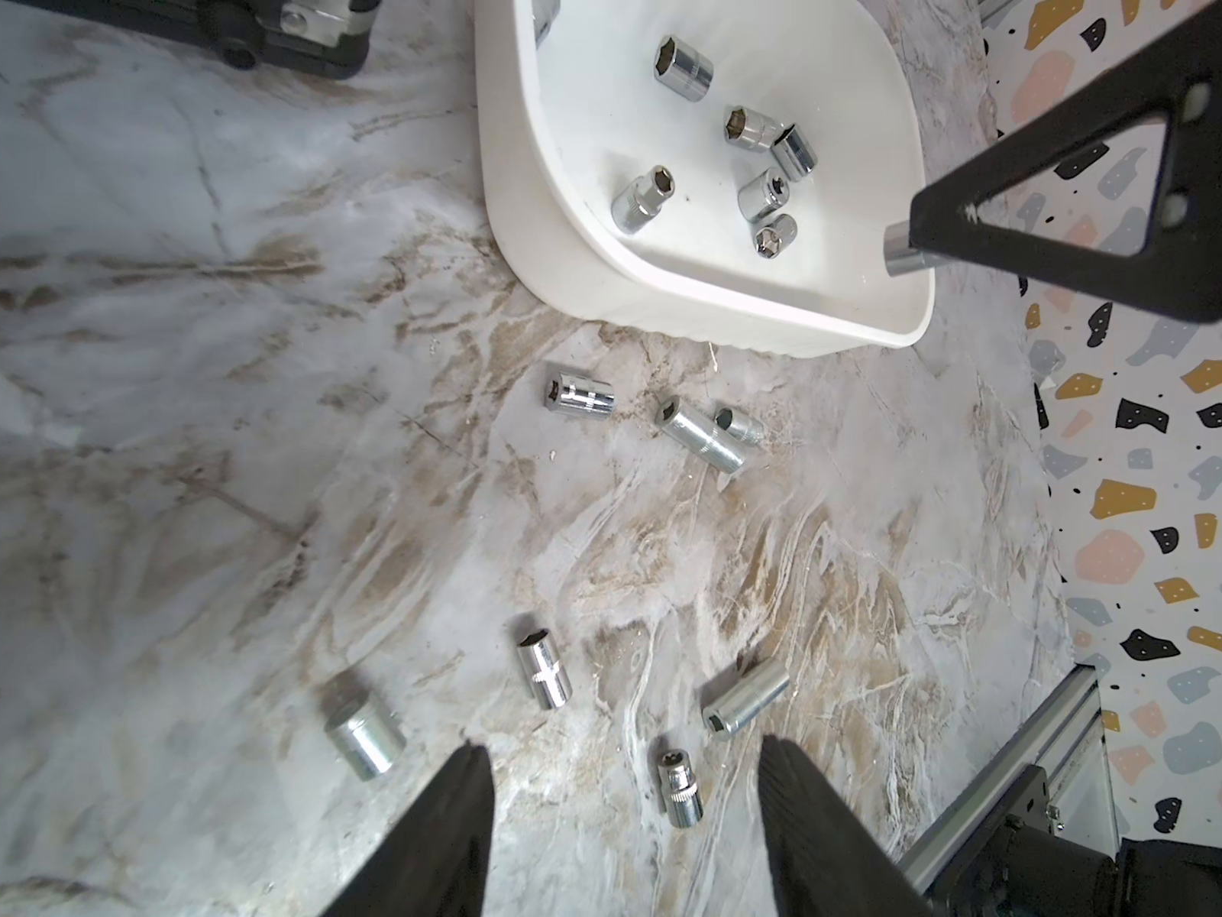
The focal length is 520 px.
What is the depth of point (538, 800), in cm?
19.3
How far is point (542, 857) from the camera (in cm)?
19.2
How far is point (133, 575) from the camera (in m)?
0.13
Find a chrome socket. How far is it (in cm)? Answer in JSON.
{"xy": [767, 192], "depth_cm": 27.4}
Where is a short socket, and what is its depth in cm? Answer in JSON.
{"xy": [680, 68], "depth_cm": 25.0}
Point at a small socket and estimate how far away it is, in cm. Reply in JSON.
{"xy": [771, 237], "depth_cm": 28.8}
